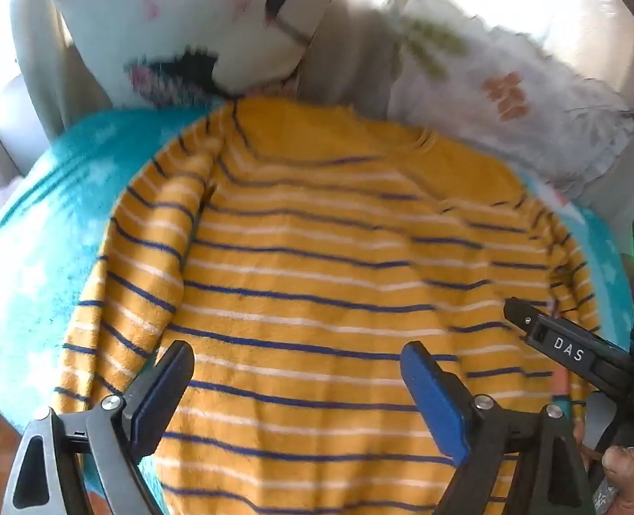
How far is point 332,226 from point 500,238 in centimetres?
21.2

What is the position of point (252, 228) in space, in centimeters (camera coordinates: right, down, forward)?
(-6.0, -2.7, 25.7)

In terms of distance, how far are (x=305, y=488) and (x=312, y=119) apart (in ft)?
1.345

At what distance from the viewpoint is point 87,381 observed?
145 mm

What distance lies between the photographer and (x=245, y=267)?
23.4 centimetres

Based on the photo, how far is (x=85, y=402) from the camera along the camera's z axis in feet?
0.449

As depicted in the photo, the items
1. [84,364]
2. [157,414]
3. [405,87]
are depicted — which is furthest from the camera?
[405,87]

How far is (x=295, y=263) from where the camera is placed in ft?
0.789

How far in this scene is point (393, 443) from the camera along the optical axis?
169 mm

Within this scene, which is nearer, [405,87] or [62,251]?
[62,251]

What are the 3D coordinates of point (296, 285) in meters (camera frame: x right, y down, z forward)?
(-0.017, 0.023, 0.230)

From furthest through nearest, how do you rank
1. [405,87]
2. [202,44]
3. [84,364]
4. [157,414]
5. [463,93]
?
1. [405,87]
2. [463,93]
3. [202,44]
4. [84,364]
5. [157,414]

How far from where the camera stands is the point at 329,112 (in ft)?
1.227

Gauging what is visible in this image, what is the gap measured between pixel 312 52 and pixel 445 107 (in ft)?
0.654

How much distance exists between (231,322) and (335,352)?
8.3 cm

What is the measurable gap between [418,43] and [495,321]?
13.23 inches

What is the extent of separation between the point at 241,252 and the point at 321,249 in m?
0.072

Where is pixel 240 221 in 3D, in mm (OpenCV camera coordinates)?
(-73, -35, 261)

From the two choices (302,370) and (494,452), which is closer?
(494,452)

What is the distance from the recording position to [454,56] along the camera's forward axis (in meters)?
0.261

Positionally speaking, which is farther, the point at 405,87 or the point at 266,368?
the point at 405,87

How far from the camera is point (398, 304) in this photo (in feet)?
0.776

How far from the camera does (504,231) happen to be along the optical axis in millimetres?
298
